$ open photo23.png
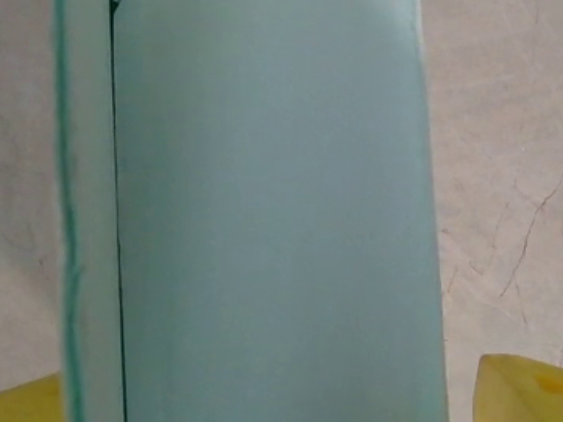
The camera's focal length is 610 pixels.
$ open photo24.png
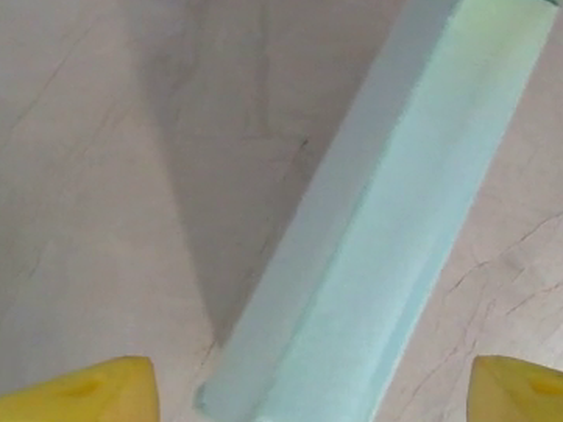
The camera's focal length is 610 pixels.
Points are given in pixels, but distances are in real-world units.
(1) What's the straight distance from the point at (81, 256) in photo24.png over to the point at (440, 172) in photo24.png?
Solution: Roughly 6 in.
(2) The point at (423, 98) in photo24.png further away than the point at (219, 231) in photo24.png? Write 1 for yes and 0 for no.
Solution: 0
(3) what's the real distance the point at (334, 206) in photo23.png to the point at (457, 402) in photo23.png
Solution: Best guess: 5 in.
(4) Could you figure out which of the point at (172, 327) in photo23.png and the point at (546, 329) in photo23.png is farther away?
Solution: Looks like the point at (546, 329) in photo23.png.
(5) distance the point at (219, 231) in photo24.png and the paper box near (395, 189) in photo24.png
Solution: It's about 5 in.
